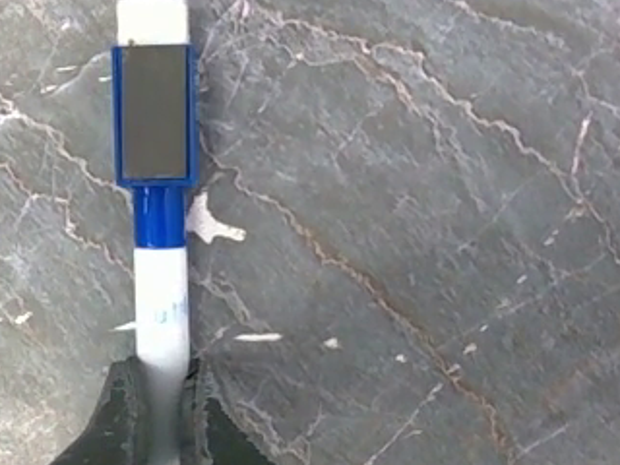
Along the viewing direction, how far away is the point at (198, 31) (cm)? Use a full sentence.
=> From the lens, the point at (198, 31) is about 14 centimeters away.
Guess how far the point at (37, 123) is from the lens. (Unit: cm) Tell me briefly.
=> The point at (37, 123) sits 14 centimeters from the camera.
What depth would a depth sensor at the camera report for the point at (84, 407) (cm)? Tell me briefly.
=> The scene depth at the point at (84, 407) is 15 centimeters.
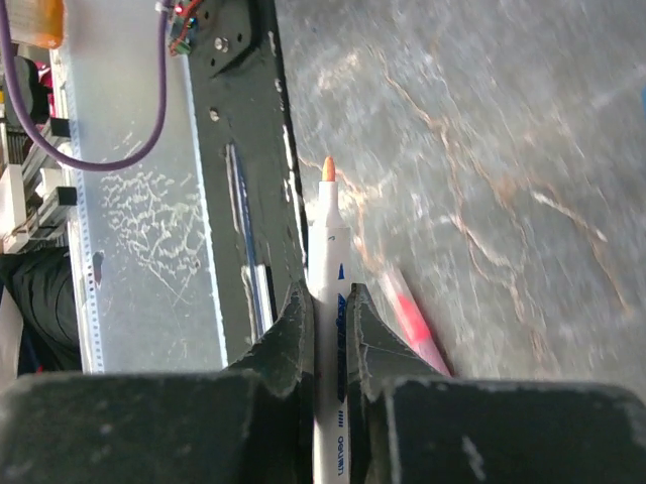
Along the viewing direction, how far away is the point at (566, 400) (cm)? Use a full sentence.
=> From the lens, the point at (566, 400) is about 3 centimeters away.
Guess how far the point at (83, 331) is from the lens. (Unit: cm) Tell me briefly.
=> The point at (83, 331) sits 67 centimeters from the camera.
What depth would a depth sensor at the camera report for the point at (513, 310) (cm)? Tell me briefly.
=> The scene depth at the point at (513, 310) is 19 centimeters.
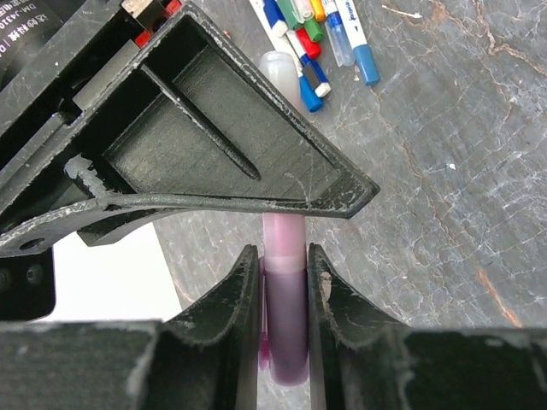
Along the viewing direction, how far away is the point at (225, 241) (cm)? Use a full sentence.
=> From the lens, the point at (225, 241) is about 51 centimeters away.
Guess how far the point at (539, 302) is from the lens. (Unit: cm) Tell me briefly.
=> The point at (539, 302) sits 24 centimeters from the camera.
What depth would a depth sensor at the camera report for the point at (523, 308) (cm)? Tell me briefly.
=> The scene depth at the point at (523, 308) is 25 centimeters.
